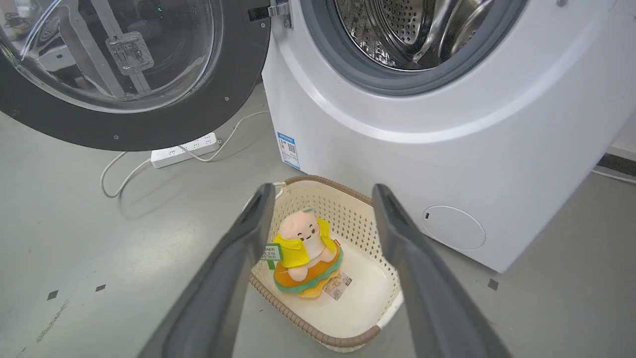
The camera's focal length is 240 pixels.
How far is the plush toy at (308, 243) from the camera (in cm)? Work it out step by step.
Physical size ≈ 17.1 cm
Edges: (308, 208), (309, 297)
Apparent size = √((309 − 308)² + (297 − 208)²) = 89 px
Distance from the camera = focal length × physical size ÷ apparent size = 240 × 17.1 ÷ 89 = 46.1 cm
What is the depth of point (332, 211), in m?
0.540
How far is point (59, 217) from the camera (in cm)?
73.6
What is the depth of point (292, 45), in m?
0.495
